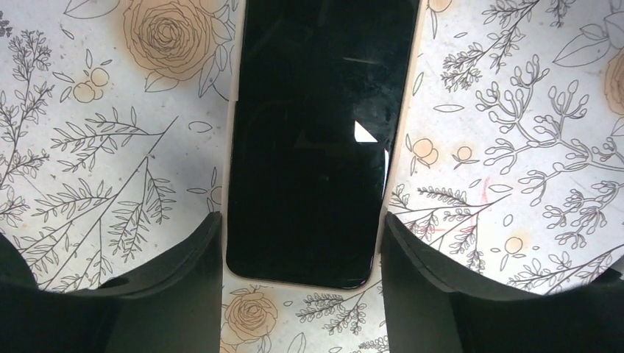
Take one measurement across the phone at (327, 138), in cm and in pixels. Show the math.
Actual size ~ 6.6 cm
Edges: (230, 123), (393, 149)
Apparent size = sqrt((393 - 230)**2 + (149 - 123)**2) = 165 px
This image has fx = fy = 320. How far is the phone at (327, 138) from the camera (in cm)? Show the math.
Distance = focal length * actual size / apparent size = 320 * 6.6 / 165 = 12.8 cm
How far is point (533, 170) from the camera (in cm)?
15.2
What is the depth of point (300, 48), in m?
0.120
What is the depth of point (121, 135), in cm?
14.7
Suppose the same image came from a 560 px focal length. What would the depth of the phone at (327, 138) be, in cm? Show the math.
Distance = focal length * actual size / apparent size = 560 * 6.6 / 165 = 22.4 cm
